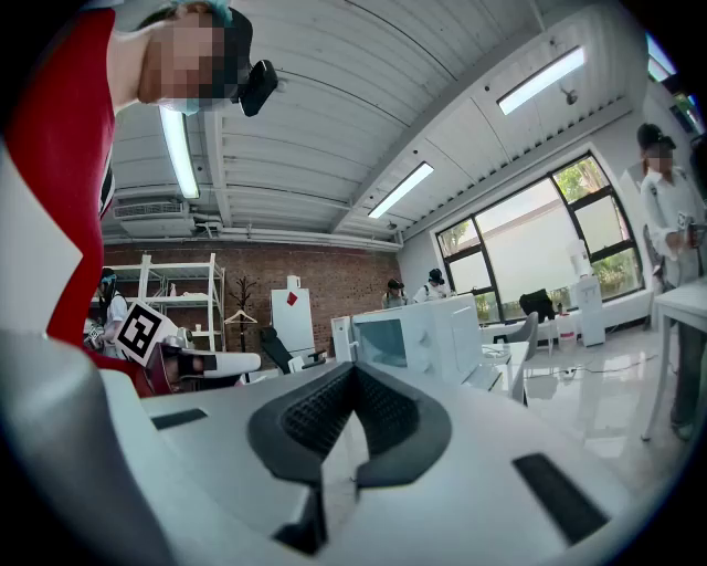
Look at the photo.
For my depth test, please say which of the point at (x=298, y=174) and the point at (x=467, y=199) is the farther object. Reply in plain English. The point at (x=467, y=199) lies farther out.
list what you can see Gripper jaws, several people, a black-and-white square marker, a white microwave, white shelves, a coat rack, chairs, tables, a white cabinet, windows and ceiling lights.
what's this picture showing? A fisheye view from a gripper in a bright white room with a brick wall, with several people around and someone in red and white close by on the left.
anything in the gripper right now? No, it looks empty.
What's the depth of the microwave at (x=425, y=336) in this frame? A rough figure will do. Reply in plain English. Depth: 37cm.
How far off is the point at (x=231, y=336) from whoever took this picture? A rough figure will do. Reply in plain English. Estimated at 213cm.
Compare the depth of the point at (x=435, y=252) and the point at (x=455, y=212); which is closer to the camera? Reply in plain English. It's the point at (x=455, y=212).
